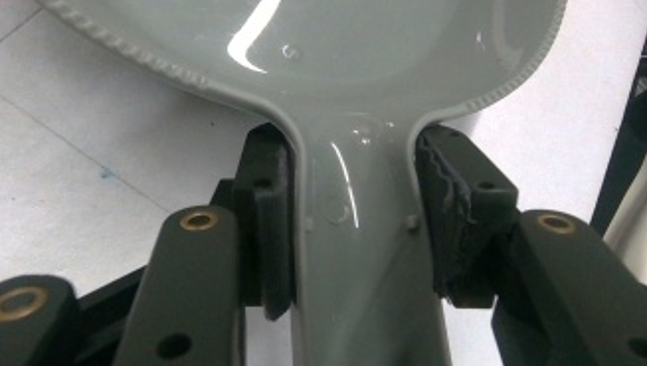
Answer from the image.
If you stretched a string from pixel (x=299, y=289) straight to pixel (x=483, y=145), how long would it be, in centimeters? 11.1 centimeters
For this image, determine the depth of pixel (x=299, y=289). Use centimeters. 8.8 centimeters
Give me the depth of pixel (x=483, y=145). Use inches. 6.6 inches
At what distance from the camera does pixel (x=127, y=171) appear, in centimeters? 11.8 centimeters
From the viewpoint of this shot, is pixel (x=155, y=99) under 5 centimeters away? no
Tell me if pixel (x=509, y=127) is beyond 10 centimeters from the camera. yes
